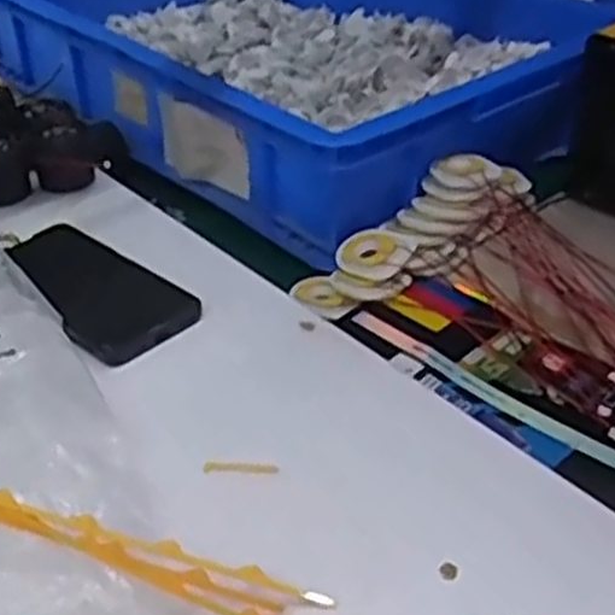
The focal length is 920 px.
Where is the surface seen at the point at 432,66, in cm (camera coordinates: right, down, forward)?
(13.0, -25.1, 95.5)

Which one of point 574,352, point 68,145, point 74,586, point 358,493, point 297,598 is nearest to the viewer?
point 74,586

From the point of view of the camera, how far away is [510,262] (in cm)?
66.7

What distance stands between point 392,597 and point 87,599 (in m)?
0.137

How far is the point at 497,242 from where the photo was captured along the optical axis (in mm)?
679

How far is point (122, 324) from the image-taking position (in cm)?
58.8

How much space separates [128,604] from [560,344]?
13.78 inches

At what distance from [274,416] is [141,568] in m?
0.144

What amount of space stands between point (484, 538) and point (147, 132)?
0.550m

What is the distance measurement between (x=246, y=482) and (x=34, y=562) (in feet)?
0.403

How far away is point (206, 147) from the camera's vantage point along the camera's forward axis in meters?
0.779

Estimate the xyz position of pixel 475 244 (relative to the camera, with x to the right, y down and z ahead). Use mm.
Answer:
(126, -47, 689)

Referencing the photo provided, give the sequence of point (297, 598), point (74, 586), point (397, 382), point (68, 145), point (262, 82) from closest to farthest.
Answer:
point (74, 586) → point (297, 598) → point (397, 382) → point (68, 145) → point (262, 82)

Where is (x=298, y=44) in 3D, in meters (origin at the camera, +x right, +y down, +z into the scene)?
(-0.011, -0.310, 1.072)

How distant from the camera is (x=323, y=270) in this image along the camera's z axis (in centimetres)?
69.9

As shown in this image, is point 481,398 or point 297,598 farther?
point 481,398

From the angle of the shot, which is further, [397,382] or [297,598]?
[397,382]

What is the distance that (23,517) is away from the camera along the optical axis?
0.404 m

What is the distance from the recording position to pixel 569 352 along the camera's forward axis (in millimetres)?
609

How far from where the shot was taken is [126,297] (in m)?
0.612

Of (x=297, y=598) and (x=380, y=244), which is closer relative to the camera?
(x=297, y=598)

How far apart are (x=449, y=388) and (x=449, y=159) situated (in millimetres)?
228

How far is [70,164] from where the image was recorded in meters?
0.759
